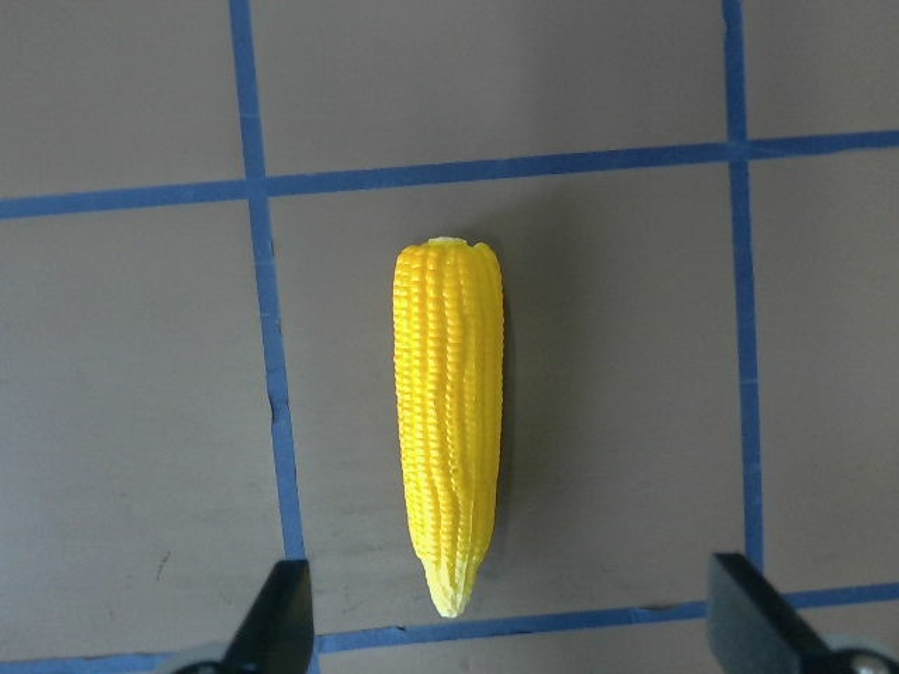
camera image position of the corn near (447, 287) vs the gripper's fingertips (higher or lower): higher
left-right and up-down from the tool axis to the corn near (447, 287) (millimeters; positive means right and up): (-15, 67)
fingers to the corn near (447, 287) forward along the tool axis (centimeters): 13.4
